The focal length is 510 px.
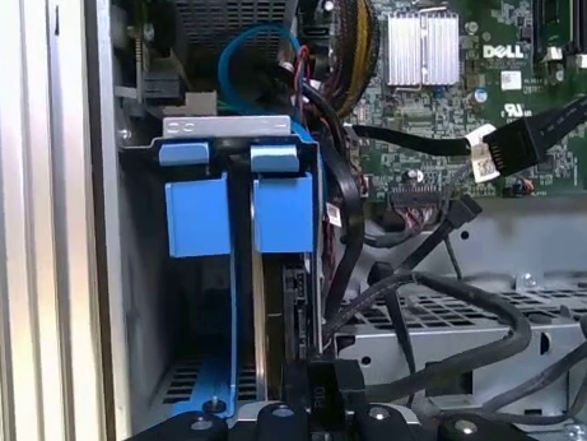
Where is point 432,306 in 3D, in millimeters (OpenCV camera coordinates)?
(82, 51, 298)

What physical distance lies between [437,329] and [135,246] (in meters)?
0.148

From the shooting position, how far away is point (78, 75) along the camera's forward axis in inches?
12.49

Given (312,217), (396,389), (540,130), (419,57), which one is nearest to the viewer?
(540,130)

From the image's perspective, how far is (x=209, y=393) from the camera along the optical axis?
8.84 inches

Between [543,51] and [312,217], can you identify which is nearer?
[312,217]

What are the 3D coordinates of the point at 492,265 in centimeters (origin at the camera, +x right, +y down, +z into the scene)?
(13.2, 3.0, 33.8)

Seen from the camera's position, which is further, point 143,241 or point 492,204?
point 492,204

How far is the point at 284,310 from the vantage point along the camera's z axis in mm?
183

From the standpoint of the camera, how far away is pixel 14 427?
0.320 metres

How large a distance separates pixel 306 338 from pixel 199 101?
113 mm

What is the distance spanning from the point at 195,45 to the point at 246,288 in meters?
0.123

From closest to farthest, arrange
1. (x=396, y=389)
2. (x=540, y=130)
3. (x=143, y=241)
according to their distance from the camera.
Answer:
(x=540, y=130) < (x=143, y=241) < (x=396, y=389)

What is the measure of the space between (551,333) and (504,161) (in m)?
0.137

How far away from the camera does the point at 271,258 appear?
0.596 feet

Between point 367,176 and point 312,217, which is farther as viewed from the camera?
point 367,176

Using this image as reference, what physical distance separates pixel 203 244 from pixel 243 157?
35 mm

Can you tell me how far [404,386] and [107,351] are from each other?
0.467 feet

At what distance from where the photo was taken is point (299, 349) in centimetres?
18.4

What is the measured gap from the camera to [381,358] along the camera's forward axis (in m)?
0.240

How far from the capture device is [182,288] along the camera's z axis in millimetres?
308

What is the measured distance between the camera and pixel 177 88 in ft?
0.607

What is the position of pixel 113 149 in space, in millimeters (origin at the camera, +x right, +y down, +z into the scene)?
(-57, -22, 157)
